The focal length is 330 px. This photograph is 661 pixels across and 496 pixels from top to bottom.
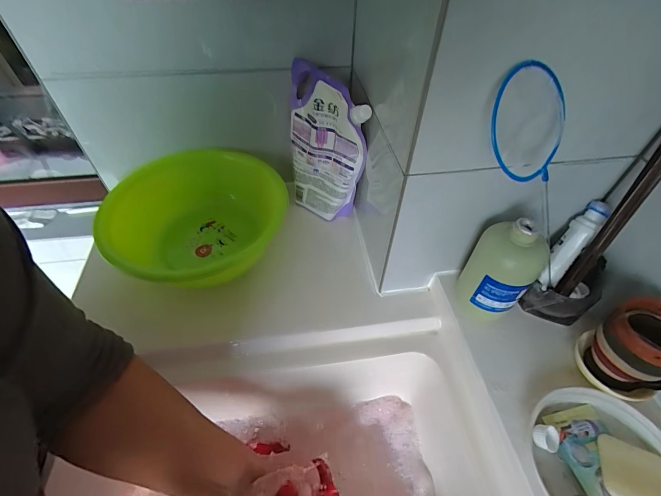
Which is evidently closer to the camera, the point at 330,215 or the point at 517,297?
the point at 517,297

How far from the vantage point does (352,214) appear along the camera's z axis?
25.25 inches

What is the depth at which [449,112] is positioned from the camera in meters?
0.317

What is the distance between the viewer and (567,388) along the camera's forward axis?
383 mm

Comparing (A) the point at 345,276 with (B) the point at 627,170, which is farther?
(A) the point at 345,276

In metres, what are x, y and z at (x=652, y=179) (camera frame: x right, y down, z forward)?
(0.335, -0.071, 0.347)

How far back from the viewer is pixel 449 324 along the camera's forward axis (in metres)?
0.498

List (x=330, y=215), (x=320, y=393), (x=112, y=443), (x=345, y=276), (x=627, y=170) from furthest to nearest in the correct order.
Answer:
(x=345, y=276)
(x=330, y=215)
(x=320, y=393)
(x=627, y=170)
(x=112, y=443)

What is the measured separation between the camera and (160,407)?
1.141 ft

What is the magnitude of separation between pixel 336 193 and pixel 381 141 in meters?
0.114

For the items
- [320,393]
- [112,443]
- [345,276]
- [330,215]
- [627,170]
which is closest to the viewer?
[112,443]

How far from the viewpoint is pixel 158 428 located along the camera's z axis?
0.344 metres

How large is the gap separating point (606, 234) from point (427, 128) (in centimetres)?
26.6

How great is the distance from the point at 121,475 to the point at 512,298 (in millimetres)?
468

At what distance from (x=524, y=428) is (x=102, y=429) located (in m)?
0.437

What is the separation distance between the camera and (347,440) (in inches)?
21.22

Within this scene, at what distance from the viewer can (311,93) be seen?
52.0 centimetres

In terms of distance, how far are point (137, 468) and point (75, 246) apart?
24.04 inches

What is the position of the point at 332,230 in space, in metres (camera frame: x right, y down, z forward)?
(0.003, -0.037, 0.691)

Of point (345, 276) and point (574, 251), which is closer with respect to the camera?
point (574, 251)

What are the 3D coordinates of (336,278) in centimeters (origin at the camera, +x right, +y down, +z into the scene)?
(1.3, 7.2, 78.0)

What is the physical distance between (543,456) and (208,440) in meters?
0.361

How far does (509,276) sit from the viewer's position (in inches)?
15.18
